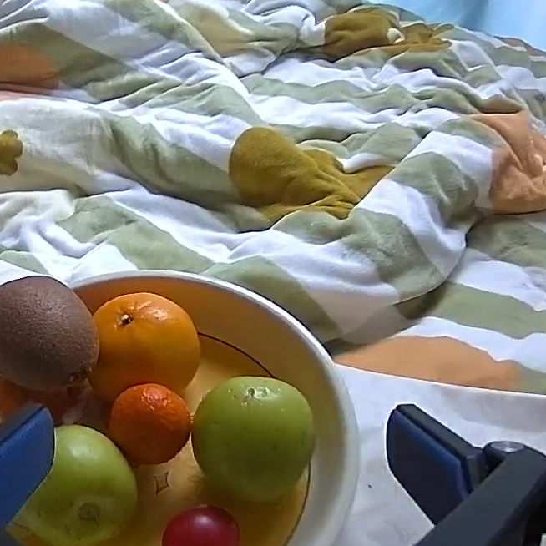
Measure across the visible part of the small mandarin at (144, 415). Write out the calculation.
Real size ≈ 3.5 cm
Edge pixels: (124, 390), (176, 455)
Size in the image = √((176 − 124)² + (455 − 390)²) = 83 px
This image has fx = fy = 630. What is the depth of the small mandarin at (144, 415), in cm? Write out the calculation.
Depth = focal length × real size / size in the image = 630 × 3.5 / 83 = 26.6 cm
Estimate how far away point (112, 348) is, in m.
0.277
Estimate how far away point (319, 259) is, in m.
0.541
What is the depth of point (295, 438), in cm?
24.5
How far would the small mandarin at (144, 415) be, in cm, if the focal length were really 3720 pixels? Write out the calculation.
Depth = focal length × real size / size in the image = 3720 × 3.5 / 83 = 156.9 cm
